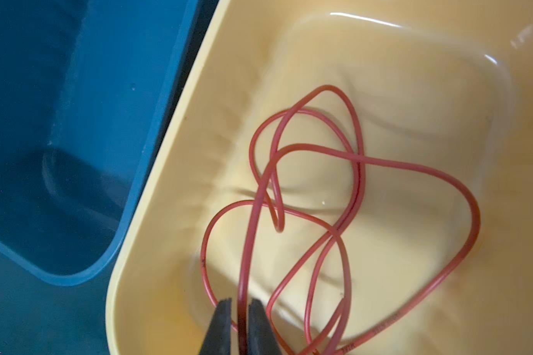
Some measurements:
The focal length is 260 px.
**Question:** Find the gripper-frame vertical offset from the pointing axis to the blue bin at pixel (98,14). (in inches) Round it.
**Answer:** 4 up

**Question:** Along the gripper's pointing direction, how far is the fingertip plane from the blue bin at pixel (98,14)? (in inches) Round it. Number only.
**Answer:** 8

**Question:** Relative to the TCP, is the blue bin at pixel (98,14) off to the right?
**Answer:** No.

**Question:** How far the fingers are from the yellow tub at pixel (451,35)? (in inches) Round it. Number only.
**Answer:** 7

